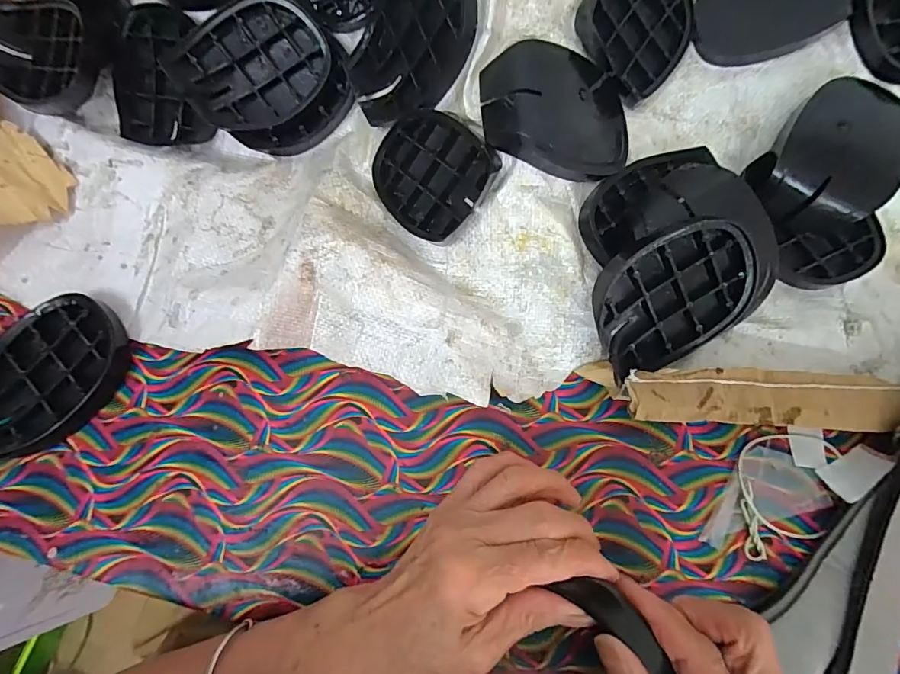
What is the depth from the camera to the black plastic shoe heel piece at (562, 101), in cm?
31.8
